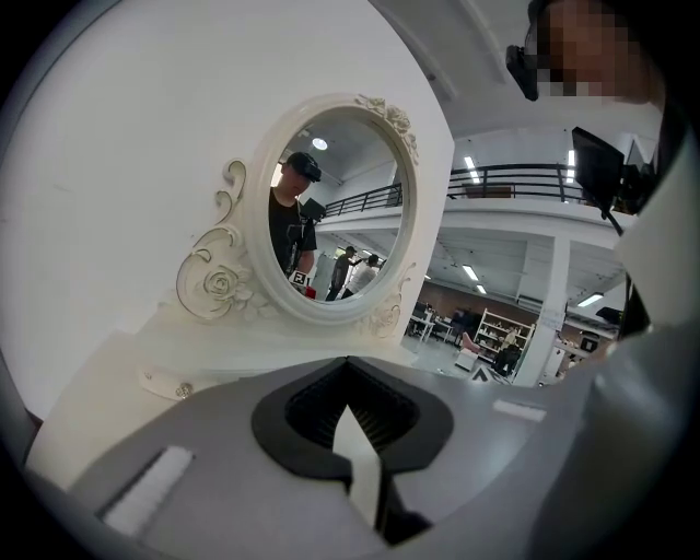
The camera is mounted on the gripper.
The picture puts pixel <459, 244> at a depth of 3.18 metres.
The z-distance from the camera to pixel <486, 181> is 2.12 metres.
Pixel <435, 256> appears at a camera distance of 3.91 metres.
The camera depth at pixel <462, 330> is 4.56 metres.
The depth of pixel <233, 281> is 0.28 metres.
From the lens, pixel <403, 303> is about 0.61 metres away.
Pixel <368, 284> lies at roughly 0.56 metres from the camera.
The estimated distance from pixel <462, 330> to pixel <486, 181> is 4.39 metres.
